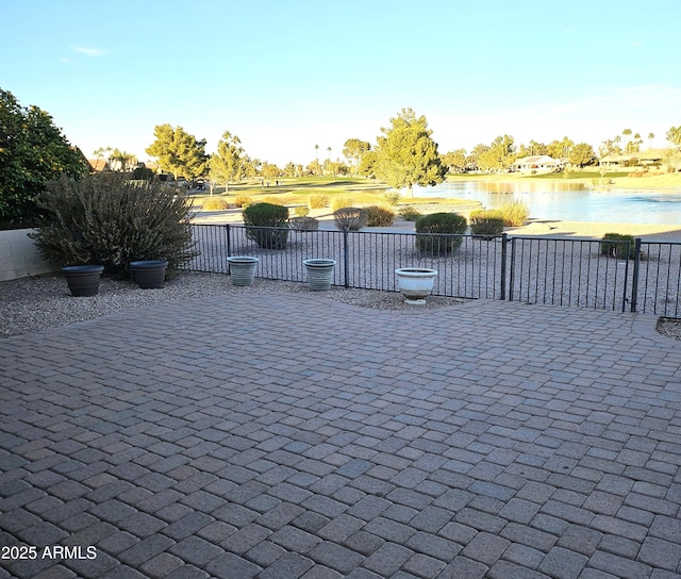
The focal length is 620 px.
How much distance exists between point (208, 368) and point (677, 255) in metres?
14.9

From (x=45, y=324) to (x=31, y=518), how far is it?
6.07 m

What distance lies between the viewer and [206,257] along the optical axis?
1703cm

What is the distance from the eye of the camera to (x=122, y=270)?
41.6 feet

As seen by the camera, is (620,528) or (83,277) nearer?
(620,528)

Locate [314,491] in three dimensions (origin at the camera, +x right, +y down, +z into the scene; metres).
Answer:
(-0.17, 1.30, 4.00)

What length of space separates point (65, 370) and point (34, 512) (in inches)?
127

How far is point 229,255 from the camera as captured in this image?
15.2 metres

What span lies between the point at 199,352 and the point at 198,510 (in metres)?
3.79

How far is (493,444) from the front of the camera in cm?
470

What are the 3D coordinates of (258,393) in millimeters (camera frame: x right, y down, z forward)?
(-788, 991, 5938)

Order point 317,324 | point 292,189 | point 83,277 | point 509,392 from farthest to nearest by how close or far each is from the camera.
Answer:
point 292,189, point 83,277, point 317,324, point 509,392

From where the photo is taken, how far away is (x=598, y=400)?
221 inches

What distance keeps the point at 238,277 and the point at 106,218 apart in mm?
2784

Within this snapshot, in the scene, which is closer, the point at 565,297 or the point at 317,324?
the point at 317,324

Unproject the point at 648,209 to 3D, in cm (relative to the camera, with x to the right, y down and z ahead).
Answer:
(1973, -515, 3981)

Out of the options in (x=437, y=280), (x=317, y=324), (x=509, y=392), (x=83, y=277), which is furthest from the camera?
(x=437, y=280)

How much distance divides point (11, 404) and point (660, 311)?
9.41 m

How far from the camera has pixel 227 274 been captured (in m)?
14.1

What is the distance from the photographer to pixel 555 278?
1362cm

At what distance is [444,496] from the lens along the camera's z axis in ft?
12.8

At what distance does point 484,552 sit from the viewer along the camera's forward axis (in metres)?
3.29
